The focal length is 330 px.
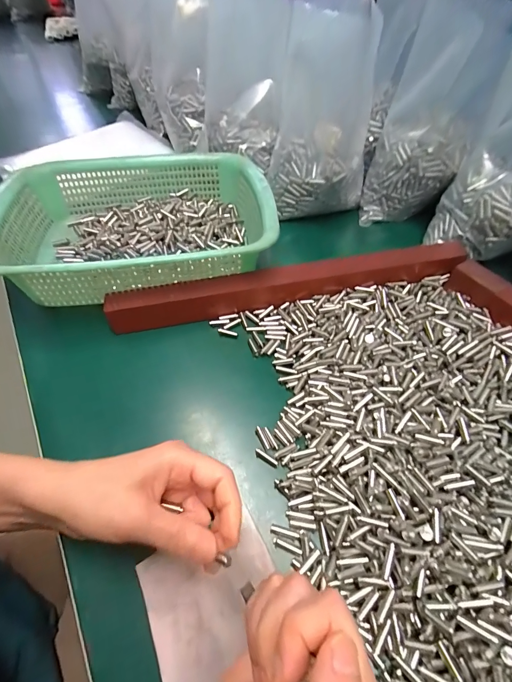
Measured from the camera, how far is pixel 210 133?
458 millimetres

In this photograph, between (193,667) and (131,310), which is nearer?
(193,667)

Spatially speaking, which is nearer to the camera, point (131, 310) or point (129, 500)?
point (129, 500)

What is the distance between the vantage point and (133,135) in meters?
0.602

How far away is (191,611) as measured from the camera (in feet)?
0.703

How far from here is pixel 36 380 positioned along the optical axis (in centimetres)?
31.2

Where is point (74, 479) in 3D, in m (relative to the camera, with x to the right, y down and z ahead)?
(-0.108, 0.083, 0.197)

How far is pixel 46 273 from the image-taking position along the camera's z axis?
0.986 ft

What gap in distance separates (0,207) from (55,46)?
41.69 inches

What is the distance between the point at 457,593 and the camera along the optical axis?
21.3 centimetres

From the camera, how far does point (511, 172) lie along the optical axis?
34.5 cm

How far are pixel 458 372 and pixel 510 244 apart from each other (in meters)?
0.182

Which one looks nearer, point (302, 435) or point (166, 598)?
point (166, 598)

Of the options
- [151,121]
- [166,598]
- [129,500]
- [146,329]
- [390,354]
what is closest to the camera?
[129,500]

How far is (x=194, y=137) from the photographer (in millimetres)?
544

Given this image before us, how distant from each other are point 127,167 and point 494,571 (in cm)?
54.9

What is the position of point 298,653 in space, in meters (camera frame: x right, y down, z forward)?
(0.017, 0.128, 0.136)

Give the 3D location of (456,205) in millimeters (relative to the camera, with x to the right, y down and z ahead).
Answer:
(235, -159, 386)

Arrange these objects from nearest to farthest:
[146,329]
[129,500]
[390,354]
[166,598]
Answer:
1. [129,500]
2. [166,598]
3. [390,354]
4. [146,329]

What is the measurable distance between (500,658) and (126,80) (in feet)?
3.034

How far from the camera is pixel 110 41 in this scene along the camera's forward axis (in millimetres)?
645

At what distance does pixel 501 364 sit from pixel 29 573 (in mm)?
544
